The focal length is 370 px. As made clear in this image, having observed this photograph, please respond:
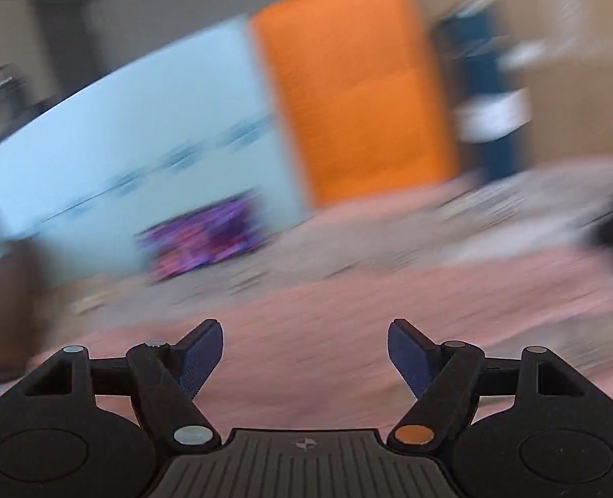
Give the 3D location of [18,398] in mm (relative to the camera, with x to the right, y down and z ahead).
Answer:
(-59, 32, 56)

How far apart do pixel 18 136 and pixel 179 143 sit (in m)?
0.25

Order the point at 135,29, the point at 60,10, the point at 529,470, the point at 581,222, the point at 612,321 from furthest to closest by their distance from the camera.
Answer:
the point at 135,29
the point at 60,10
the point at 581,222
the point at 612,321
the point at 529,470

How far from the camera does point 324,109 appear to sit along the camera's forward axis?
465 mm

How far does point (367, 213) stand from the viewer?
461 millimetres

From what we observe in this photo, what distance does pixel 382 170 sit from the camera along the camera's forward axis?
0.49 meters

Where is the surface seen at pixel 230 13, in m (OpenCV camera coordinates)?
(-0.781, -2.399, 3.264)

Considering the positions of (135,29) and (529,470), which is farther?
(135,29)

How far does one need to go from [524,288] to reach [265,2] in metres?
3.91

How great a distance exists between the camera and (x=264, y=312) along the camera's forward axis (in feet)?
1.03

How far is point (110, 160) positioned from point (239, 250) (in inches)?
8.17

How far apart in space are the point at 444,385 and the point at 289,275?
321 mm

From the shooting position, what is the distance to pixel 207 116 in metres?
0.42

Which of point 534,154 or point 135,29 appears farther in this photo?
point 135,29

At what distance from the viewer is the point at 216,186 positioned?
462 mm

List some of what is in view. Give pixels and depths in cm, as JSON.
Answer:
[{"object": "sweater", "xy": [366, 304], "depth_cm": 27.8}]

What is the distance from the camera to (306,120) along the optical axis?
0.48 m

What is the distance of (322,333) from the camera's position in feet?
0.88
